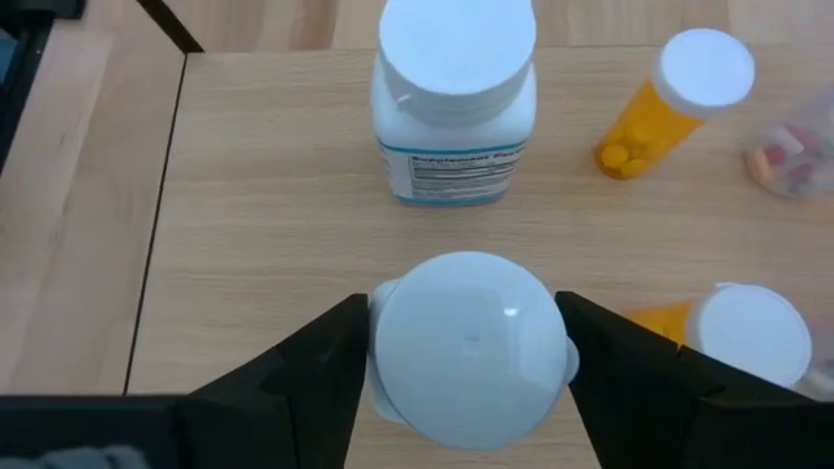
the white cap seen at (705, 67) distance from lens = 122 mm
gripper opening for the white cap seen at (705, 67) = 27 mm
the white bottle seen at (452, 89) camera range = 100 mm
